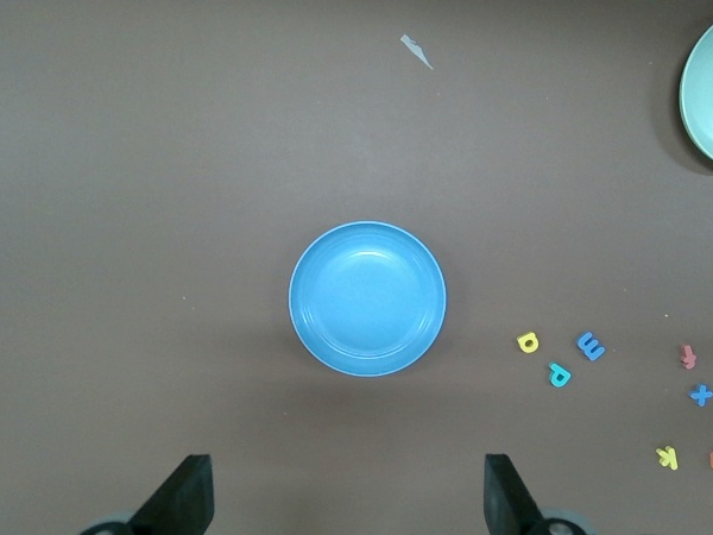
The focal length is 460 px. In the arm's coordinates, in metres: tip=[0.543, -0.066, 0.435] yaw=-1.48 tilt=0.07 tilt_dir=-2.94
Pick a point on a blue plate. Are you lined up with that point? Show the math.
Blue plate: at (367, 299)
Where the gripper would land: (368, 285)
Gap right in the picture ~ -0.002 m
Gap up in the picture ~ -0.018 m
Picture right, in the arm's axes = (cos(yaw), sin(yaw)) = (cos(-1.48), sin(-1.48)) = (0.091, -0.996)
Picture up, in the arm's axes = (-sin(yaw), cos(yaw)) = (0.996, 0.091)
Move = gap right * picture right + gap up * picture up = -0.002 * (0.091, -0.996) + (-0.018) * (0.996, 0.091) = (-0.018, 0.000) m
Target = tip + move = (0.543, -0.066) + (-0.018, 0.000) = (0.525, -0.066) m
Distance to move = sqrt((-0.018)**2 + 0.000**2) = 0.018 m
Lined up (within 0.02 m)? 0.018 < 0.02, so yes
